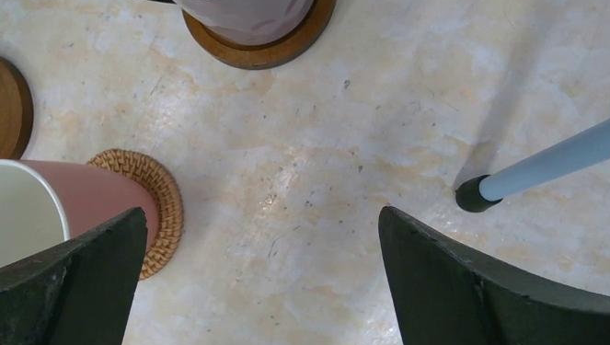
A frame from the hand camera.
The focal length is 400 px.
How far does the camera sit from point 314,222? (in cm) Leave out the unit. 26.8
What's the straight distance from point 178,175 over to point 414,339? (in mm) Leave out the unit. 212
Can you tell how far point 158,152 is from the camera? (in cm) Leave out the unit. 28.6
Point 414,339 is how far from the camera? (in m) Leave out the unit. 0.118
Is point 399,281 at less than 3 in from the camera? no
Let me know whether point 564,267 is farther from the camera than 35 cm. no
